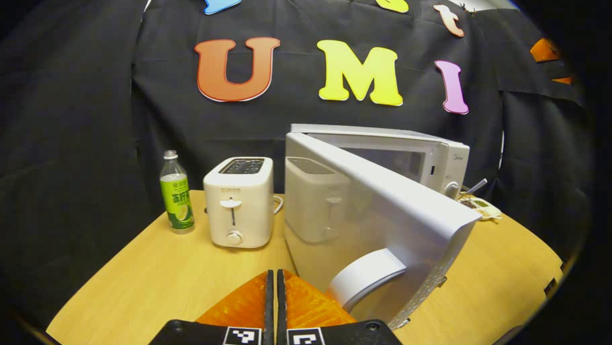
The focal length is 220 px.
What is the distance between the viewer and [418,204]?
105 millimetres

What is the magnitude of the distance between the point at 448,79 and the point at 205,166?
1.104m

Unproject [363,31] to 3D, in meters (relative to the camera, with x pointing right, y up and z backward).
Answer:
(0.250, 0.647, -0.676)

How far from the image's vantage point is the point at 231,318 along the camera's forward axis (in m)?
0.074

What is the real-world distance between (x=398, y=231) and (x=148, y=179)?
0.820 m

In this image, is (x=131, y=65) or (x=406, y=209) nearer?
(x=406, y=209)

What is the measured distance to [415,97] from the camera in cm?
75.3

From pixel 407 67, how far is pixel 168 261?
106.0 centimetres

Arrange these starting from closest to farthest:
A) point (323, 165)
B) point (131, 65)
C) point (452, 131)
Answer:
point (323, 165) < point (131, 65) < point (452, 131)

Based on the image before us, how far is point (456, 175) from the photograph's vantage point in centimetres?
39.9

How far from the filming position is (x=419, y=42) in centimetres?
70.4

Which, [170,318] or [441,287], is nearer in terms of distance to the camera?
[170,318]

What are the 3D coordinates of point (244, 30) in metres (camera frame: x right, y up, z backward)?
(-0.206, 0.595, -0.602)

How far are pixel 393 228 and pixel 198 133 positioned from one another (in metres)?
0.701

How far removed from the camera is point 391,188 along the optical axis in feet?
0.416

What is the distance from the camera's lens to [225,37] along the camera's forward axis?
0.592 m

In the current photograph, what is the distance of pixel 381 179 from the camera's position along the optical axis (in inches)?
5.60
